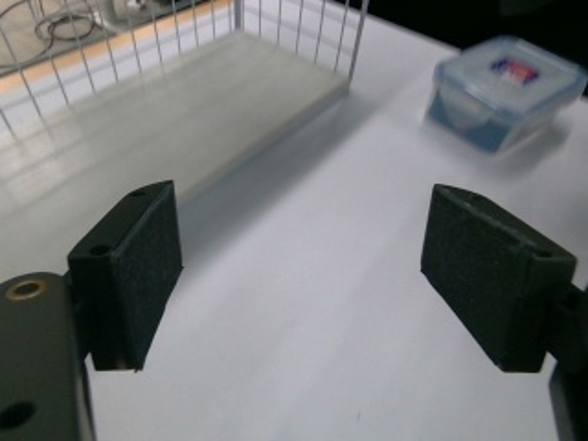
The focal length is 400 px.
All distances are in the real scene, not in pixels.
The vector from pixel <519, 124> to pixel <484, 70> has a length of 6.5 centimetres.
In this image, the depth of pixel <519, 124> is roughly 33.0 centimetres.
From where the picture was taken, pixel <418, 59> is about 47.8 centimetres away.
